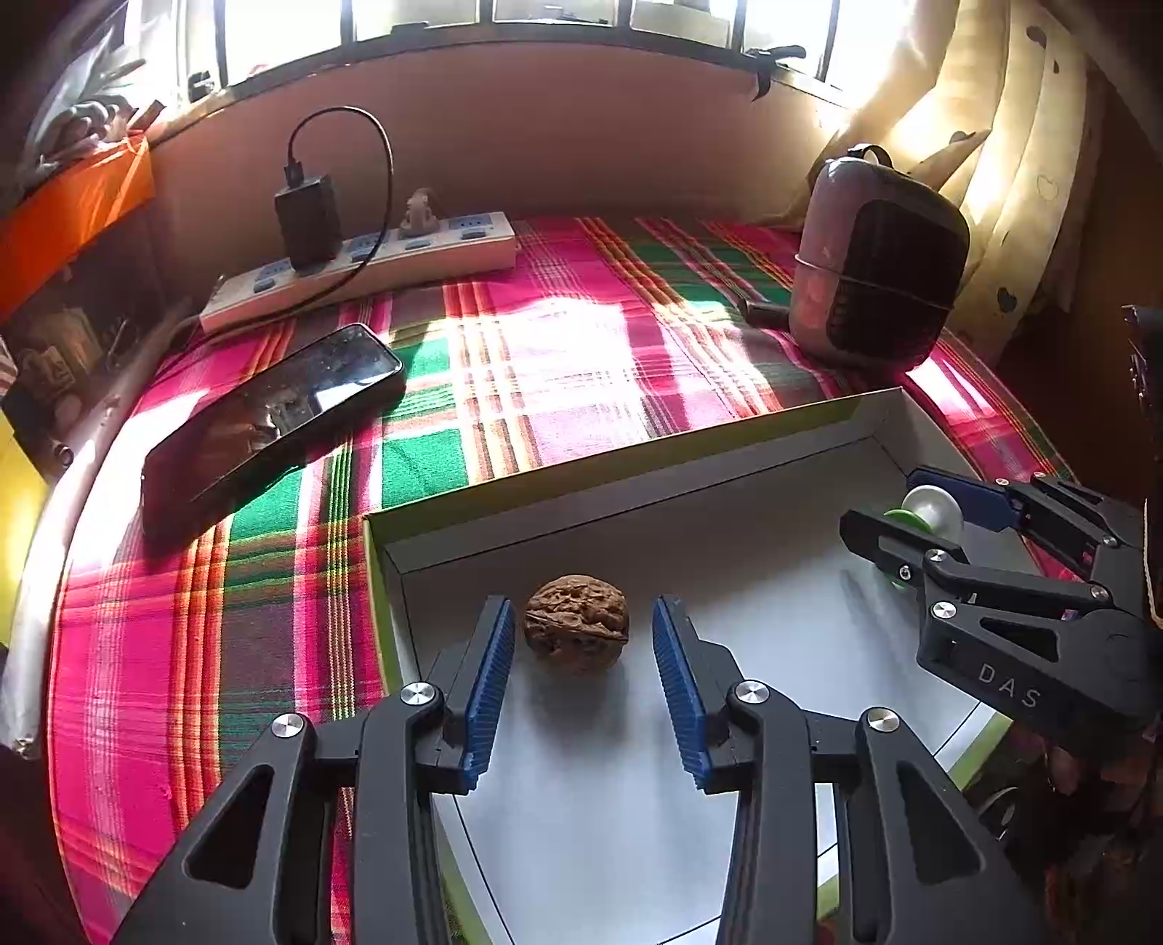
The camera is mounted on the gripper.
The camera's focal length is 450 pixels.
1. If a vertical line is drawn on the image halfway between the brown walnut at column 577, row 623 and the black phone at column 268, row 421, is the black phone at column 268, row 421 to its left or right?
left
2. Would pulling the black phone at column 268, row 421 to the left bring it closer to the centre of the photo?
no
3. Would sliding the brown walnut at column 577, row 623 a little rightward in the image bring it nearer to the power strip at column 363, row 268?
no
